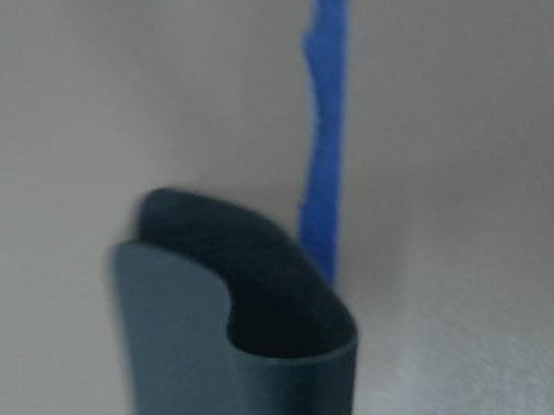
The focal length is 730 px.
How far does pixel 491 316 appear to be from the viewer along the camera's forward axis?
0.182 metres

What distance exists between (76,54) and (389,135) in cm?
8.2

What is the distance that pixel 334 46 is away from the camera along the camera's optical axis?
17.3 centimetres

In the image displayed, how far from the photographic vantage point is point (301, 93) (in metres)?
0.177

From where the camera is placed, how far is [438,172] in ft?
0.575

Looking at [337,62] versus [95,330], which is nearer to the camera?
[337,62]

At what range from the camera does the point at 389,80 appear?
0.172 metres

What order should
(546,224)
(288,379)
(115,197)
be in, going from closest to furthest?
1. (288,379)
2. (546,224)
3. (115,197)

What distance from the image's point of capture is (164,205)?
0.636 ft

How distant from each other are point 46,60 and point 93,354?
86 mm

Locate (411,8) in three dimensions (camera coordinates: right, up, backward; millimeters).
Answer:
(30, 44, -166)

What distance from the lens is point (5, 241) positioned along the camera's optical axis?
0.209 m

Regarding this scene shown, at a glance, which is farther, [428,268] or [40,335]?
[40,335]

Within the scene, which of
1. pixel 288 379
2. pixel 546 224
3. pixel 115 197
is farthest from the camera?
pixel 115 197

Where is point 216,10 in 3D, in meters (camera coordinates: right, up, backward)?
(-0.015, 0.047, -0.176)

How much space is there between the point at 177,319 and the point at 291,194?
4.8 cm

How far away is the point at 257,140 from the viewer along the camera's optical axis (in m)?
0.183

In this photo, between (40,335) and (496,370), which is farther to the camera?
(40,335)

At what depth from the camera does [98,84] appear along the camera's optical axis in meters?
0.188

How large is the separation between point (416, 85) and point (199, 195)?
6.1cm

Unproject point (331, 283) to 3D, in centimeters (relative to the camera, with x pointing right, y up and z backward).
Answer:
(1.4, -2.0, -18.9)

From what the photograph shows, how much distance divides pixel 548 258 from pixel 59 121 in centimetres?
12.9
